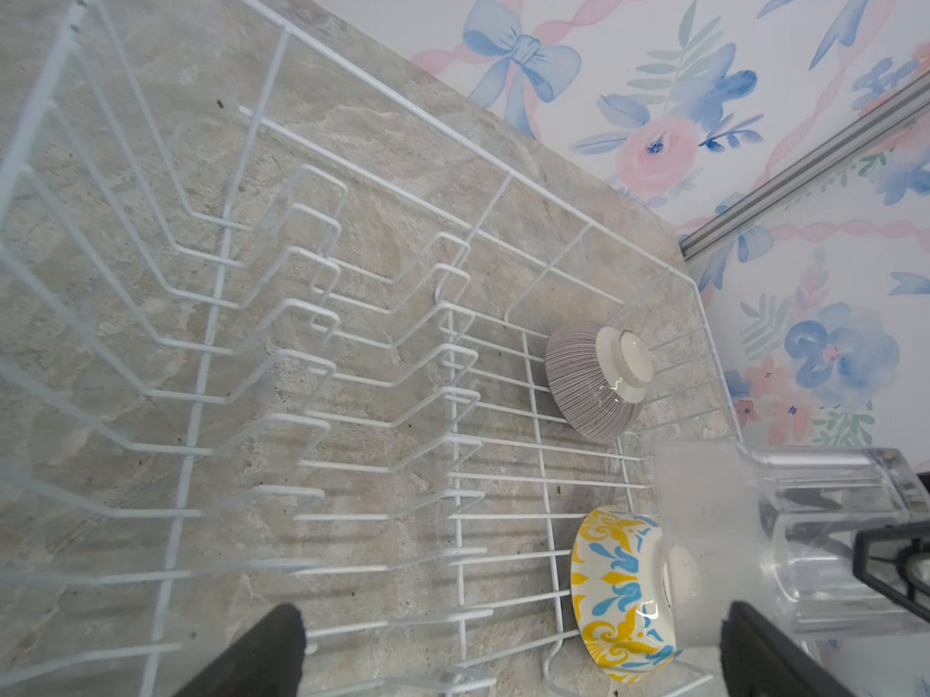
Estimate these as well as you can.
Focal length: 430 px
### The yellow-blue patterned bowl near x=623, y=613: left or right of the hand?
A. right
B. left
A

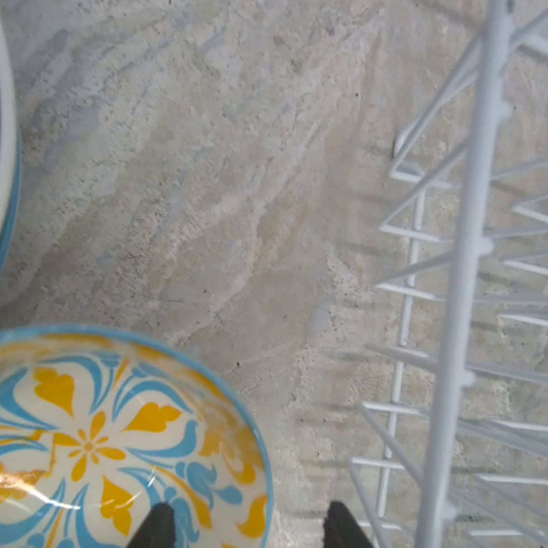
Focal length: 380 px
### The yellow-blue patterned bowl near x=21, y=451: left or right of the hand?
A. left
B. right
A

